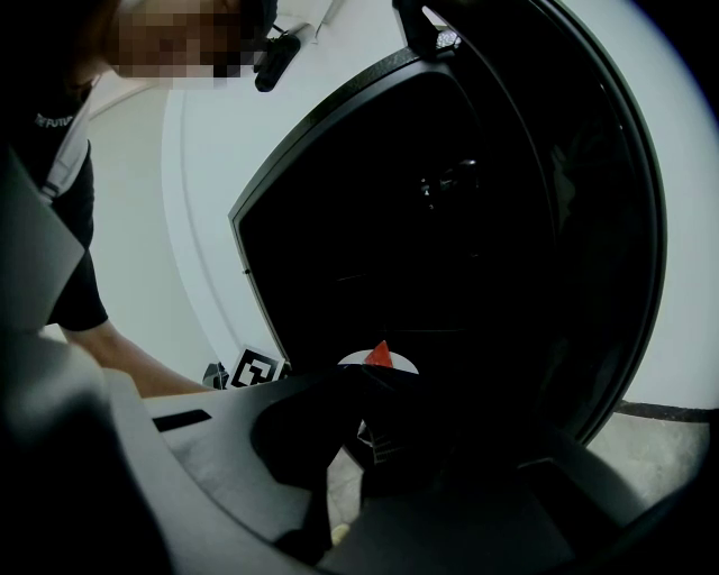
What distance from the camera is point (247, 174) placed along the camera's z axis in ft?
1.788

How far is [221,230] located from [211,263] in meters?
0.128

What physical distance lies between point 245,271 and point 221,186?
0.561m

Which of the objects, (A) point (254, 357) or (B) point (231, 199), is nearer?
(A) point (254, 357)

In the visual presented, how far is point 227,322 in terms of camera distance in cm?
53.6

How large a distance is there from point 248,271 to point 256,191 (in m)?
0.133

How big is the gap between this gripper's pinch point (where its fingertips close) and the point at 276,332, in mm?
216

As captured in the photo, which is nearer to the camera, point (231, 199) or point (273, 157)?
point (273, 157)

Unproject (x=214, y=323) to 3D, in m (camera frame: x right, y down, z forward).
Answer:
(-0.547, 0.147, 0.510)

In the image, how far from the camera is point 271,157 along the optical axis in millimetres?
150

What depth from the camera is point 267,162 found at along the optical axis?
15.5cm

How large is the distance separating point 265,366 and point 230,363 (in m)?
0.551

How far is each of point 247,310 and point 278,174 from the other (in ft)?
1.917

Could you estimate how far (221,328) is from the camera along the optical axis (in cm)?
52.5

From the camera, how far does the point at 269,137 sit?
1.849 feet

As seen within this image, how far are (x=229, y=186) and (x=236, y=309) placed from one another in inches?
19.08

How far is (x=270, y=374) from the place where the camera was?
18.6 centimetres

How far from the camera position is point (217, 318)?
51.7 centimetres

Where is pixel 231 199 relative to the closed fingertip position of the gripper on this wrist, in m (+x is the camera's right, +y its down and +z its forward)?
(-0.493, -0.386, 0.420)

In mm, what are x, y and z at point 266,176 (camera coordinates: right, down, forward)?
(-109, -126, 164)

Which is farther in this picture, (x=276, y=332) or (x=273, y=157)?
(x=276, y=332)

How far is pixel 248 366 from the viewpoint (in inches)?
7.28

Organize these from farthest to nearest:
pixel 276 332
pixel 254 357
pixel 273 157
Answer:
pixel 276 332
pixel 254 357
pixel 273 157

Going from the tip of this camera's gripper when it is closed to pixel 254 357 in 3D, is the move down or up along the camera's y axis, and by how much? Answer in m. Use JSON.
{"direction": "down", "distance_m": 0.043}

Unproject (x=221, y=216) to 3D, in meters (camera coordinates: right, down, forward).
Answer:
(-0.528, -0.261, 0.515)

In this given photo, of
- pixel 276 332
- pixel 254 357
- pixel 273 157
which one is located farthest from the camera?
pixel 276 332
